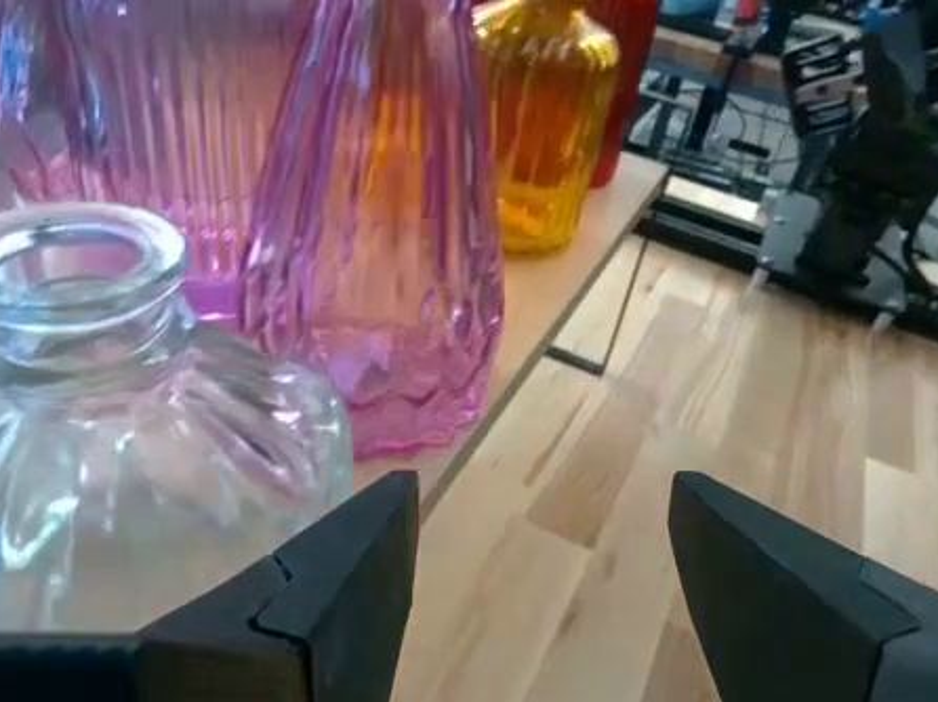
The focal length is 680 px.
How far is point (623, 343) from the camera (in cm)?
50.1
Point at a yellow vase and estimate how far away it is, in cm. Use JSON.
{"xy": [552, 51], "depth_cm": 22.4}
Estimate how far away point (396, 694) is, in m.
0.27
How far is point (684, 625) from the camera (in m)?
0.32
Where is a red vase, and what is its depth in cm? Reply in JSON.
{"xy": [636, 34], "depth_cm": 29.3}
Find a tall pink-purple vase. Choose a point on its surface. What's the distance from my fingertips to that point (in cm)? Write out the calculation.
Where the fingertips would meet: at (555, 503), depth ≈ 11.0 cm
Tall pink-purple vase: at (373, 270), depth ≈ 15.3 cm
Ahead = object depth − fingertip depth = 15.3 − 11.0 = 4.3 cm
Right of the fingertips ≈ -3.7 cm
Down from the fingertips ≈ -4.5 cm
Total distance = √(ahead² + right² + down²) = √(4.3² + (-3.7)² + (-4.5)²) = 7.2 cm
